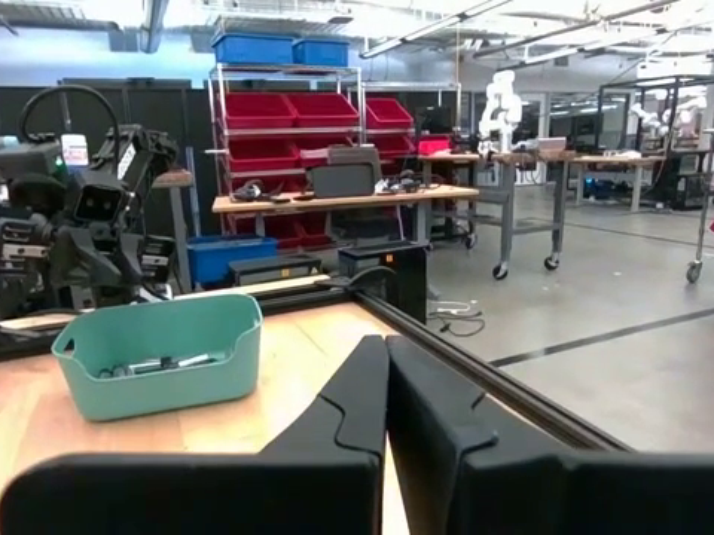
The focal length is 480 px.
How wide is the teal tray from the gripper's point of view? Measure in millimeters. 185 mm
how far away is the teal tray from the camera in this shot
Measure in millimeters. 585 mm
